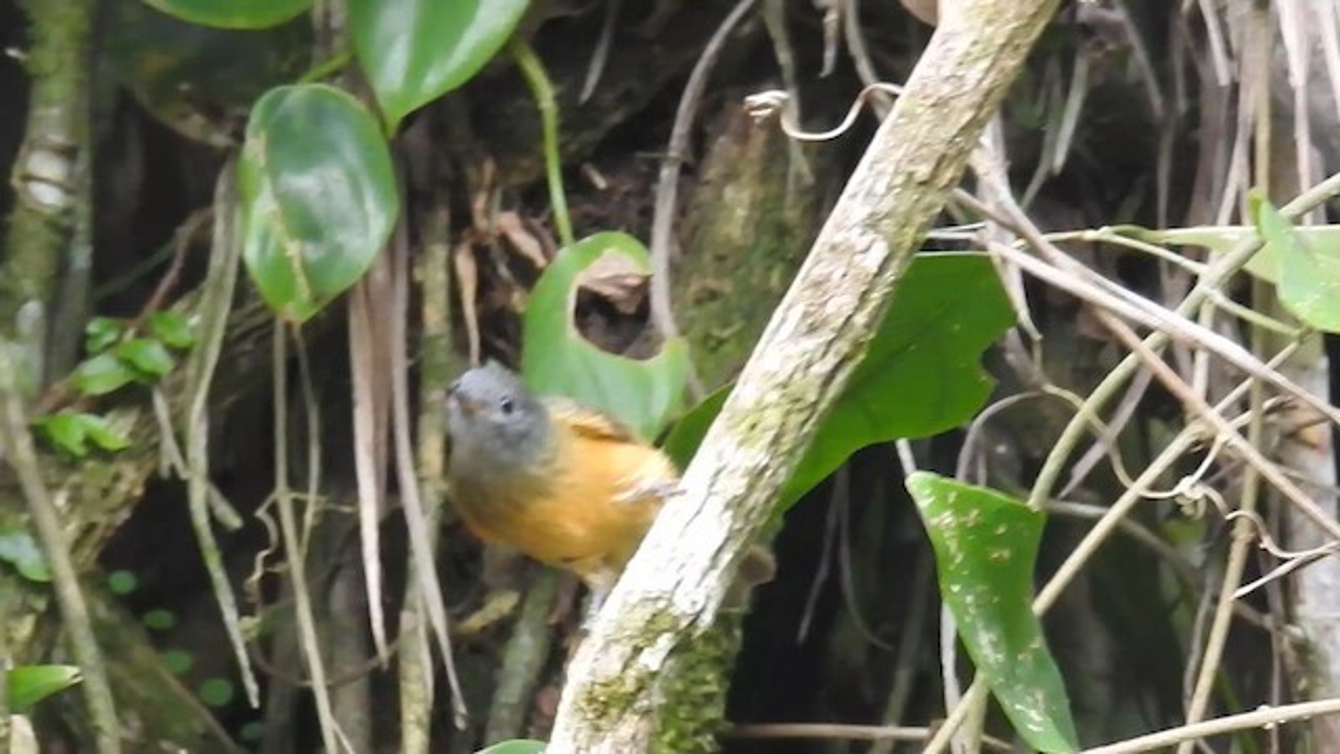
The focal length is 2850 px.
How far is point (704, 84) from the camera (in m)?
0.988
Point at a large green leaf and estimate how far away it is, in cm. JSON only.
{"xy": [901, 367], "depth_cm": 82.9}
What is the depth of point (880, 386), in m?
0.829
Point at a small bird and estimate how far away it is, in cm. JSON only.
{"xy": [555, 476], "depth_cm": 88.8}
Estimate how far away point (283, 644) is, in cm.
99.8
